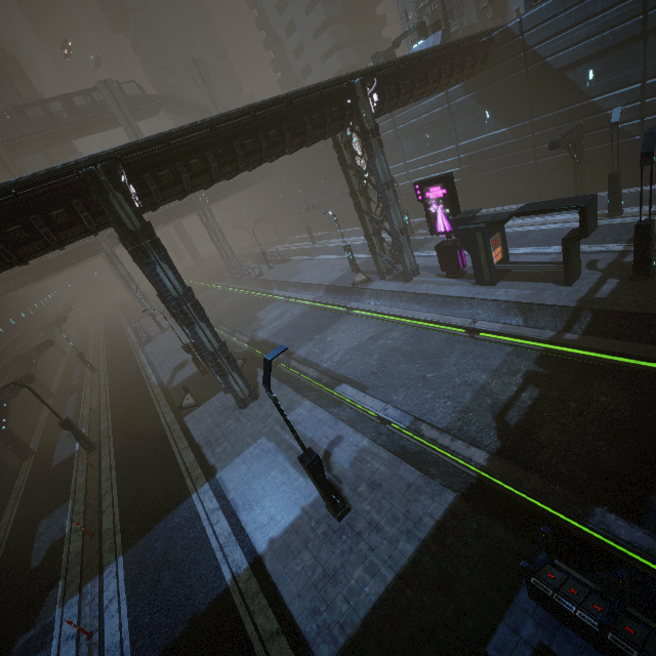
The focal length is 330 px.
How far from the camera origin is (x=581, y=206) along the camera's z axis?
1313cm

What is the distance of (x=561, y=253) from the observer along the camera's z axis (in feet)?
59.0

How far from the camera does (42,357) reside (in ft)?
127

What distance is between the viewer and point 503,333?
48.8 feet

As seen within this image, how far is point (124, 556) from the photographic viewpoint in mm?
11820

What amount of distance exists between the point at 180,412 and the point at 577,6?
33014 millimetres

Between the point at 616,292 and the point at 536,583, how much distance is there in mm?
12518

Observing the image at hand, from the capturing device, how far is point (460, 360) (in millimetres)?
15438

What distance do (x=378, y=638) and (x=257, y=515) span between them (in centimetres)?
528

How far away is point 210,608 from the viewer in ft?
29.8

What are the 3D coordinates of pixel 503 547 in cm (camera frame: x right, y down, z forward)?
(411, 514, 767)

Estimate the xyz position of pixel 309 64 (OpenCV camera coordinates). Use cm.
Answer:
(-308, -4290, 5331)

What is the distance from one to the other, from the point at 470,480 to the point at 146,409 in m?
19.9

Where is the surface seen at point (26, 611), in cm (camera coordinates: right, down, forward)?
(-1051, 987, 1142)

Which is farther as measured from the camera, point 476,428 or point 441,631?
point 476,428

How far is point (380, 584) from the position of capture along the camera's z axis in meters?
8.00

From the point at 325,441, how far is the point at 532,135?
86.8ft

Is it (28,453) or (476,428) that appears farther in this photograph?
(28,453)

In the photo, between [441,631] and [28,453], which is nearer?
[441,631]

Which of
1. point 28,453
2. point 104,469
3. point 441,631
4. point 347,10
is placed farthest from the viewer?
point 347,10

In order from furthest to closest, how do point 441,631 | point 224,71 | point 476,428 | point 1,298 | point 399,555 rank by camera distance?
point 224,71, point 1,298, point 476,428, point 399,555, point 441,631

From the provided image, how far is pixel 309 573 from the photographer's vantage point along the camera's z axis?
29.1 ft

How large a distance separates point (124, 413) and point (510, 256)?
27.0 meters
